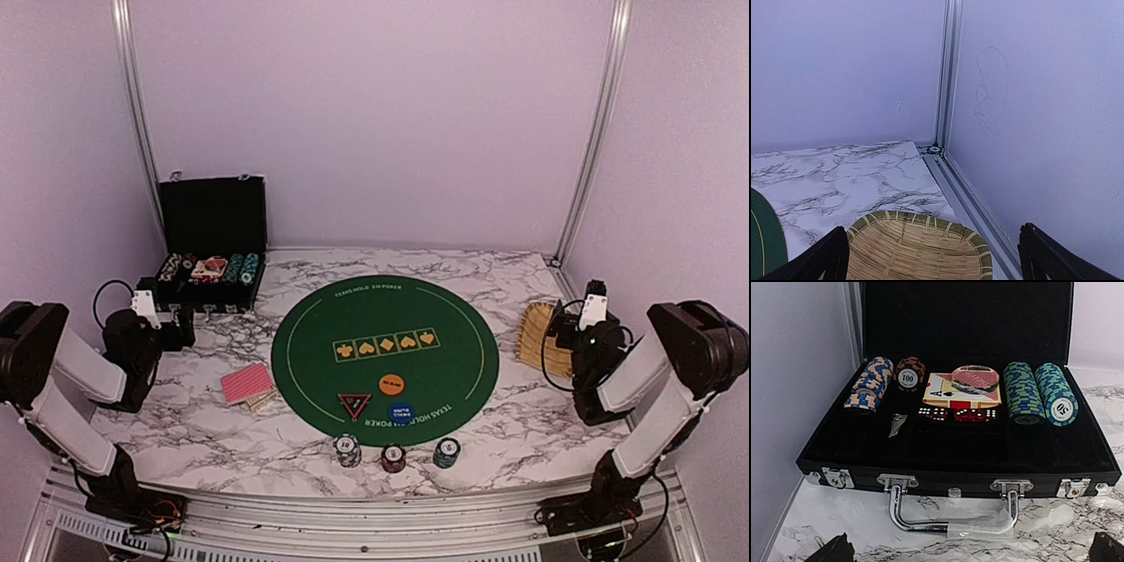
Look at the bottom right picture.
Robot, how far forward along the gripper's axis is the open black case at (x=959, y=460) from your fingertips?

Approx. 6 inches

